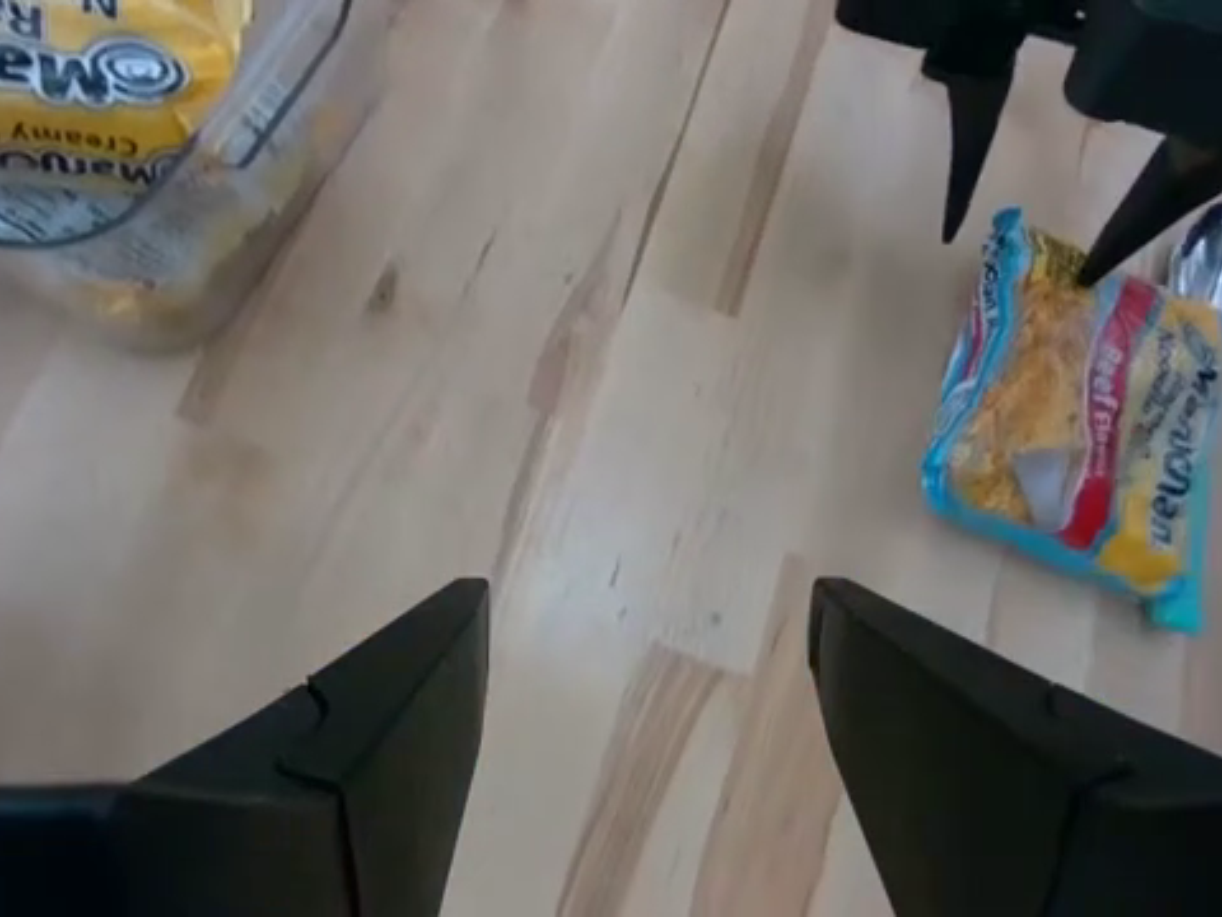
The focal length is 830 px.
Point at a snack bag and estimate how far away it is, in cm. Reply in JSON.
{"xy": [1065, 469], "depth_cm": 29.4}
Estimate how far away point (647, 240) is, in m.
0.321
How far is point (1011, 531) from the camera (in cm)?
30.6
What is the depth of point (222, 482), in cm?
27.3
